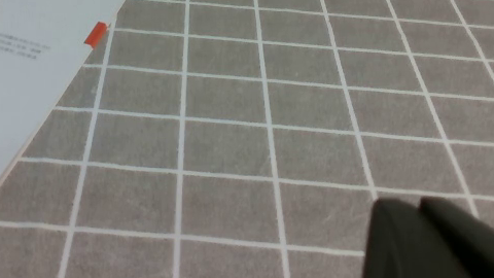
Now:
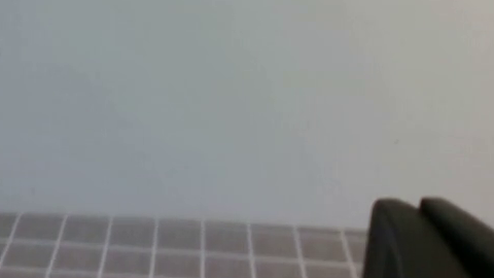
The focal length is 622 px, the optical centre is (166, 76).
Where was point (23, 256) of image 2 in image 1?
out of view
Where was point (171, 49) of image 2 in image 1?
out of view
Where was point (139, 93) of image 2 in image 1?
out of view
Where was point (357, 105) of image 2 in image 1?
out of view
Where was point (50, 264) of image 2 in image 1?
out of view
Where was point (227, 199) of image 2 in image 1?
out of view
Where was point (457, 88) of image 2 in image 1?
out of view
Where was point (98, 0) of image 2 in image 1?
out of view
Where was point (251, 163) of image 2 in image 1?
out of view
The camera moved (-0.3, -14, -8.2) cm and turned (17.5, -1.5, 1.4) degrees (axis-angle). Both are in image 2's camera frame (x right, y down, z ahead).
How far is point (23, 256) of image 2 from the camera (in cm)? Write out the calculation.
Same point in image 1: out of view, so can't triangulate
Depth by eye ≈ 60.1 cm
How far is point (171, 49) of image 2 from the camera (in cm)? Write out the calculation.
Same point in image 1: out of view, so can't triangulate
Depth by eye ≈ 57.1 cm
